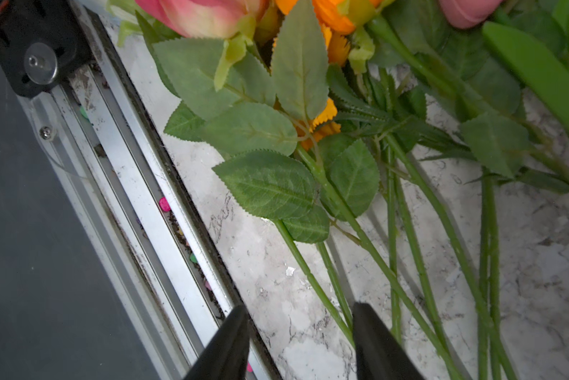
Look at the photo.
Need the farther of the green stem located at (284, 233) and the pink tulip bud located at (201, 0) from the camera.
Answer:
the green stem
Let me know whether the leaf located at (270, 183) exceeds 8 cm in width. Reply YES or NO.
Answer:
NO
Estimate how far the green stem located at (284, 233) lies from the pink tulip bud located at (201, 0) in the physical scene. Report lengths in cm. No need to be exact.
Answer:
roughly 12 cm
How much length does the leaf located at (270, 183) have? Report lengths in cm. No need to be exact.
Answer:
roughly 5 cm
